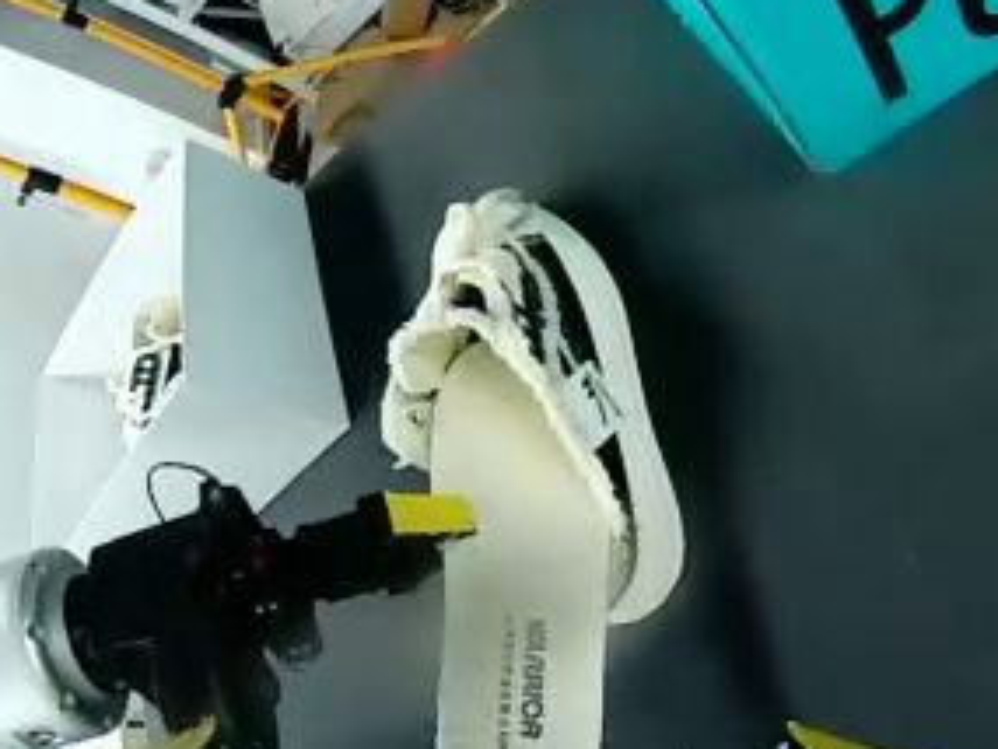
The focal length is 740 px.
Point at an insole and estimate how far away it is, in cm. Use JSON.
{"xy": [527, 579], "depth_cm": 31.6}
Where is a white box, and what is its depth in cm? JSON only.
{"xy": [215, 236], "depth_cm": 53.1}
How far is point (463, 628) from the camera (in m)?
0.31
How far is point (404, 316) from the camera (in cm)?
52.6
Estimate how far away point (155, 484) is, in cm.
52.2
